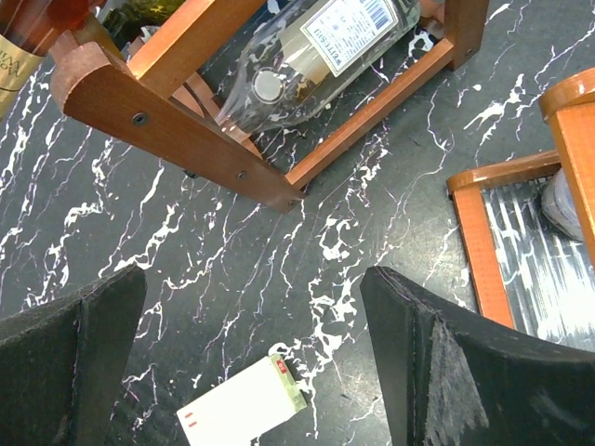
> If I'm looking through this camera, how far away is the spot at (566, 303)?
32.1 cm.
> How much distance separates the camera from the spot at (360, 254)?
37.8 cm.
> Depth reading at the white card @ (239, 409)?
35.7 cm.
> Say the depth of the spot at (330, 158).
36.6 cm.
